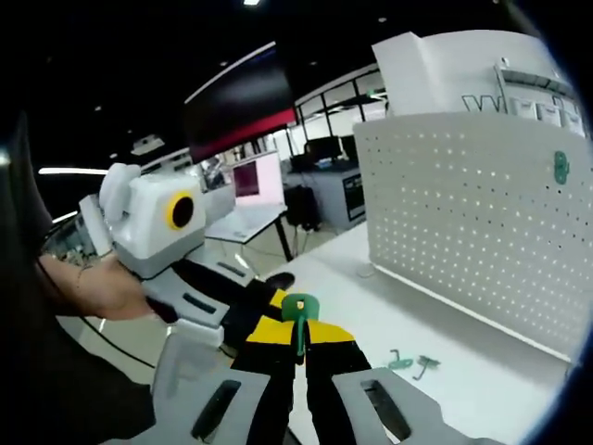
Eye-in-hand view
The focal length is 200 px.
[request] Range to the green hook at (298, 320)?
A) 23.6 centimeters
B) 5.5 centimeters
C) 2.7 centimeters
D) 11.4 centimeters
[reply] D
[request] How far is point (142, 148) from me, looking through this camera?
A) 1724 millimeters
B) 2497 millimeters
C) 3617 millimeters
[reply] C
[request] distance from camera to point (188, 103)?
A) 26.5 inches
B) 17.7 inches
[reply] A
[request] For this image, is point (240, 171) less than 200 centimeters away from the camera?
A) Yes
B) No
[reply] A
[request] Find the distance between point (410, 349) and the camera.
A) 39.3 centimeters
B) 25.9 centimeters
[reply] B
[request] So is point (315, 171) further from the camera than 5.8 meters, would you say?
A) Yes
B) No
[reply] B
